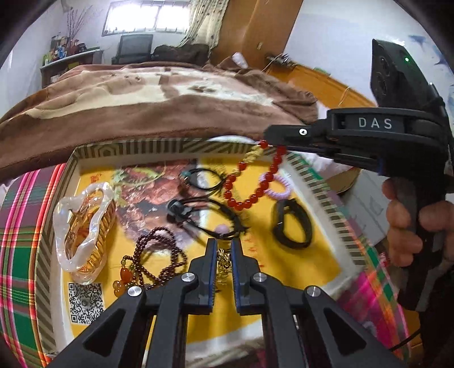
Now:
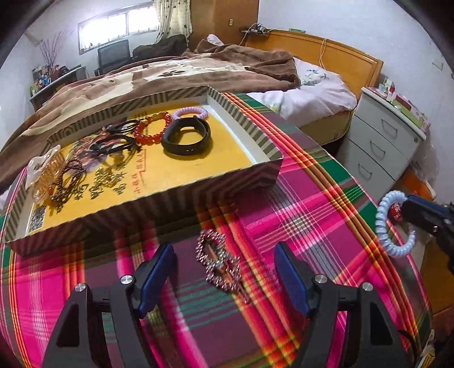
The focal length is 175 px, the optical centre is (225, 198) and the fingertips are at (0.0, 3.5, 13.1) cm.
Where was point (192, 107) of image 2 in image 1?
[275, 175]
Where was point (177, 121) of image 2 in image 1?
[282, 202]
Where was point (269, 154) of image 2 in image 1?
[355, 258]
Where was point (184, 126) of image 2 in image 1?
[284, 206]
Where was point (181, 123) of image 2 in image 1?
[284, 205]
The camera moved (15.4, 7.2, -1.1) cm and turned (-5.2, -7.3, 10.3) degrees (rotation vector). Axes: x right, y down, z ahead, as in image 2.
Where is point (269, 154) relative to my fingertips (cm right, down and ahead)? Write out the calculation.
In image 1: (355, 258)
Lens distortion: too large to triangulate
Estimated depth ≈ 16.0 cm
Right of the camera ≈ 4.3 cm
Down from the camera ≈ -4.3 cm
From the fingertips = (right, down, depth) - fingertips = (4.3, -4.3, 16.0) - (0.0, 3.5, 13.1) = (4.3, -7.8, 2.9) cm
Between the fingers? no
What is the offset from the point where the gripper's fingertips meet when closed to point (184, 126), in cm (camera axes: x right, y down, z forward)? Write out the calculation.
In image 1: (284, 206)
Lens distortion: small
Corrected for the turn = (284, 206) rotated by (5.2, 7.3, -10.3) degrees = (309, 177)
Disparity in x = 309 - 184 = 125 px
Pixels from centre = 309 - 225 = 84 px
Depth = (focal length * move right - pixels from centre * move ahead) / disparity = (175 * 15.4 - 84 * (-1.1)) / 125 = (2695 - (-92.4)) / 125 = 2787.4 / 125 = 22.3 cm
Right of the camera ≈ -5.6 cm
Down from the camera ≈ -10.0 cm
From the fingertips = (right, down, depth) - fingertips = (-5.6, -10.0, 22.3) - (0.0, 3.5, 13.1) = (-5.6, -13.5, 9.2) cm
Between the fingers? no
